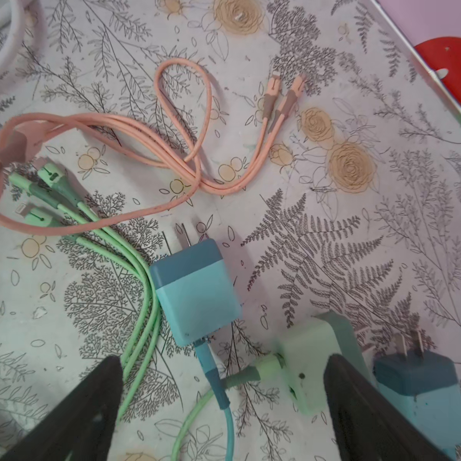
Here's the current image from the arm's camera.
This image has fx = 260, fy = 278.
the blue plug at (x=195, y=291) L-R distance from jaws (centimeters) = 1.4 left
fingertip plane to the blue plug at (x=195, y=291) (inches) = 2.1
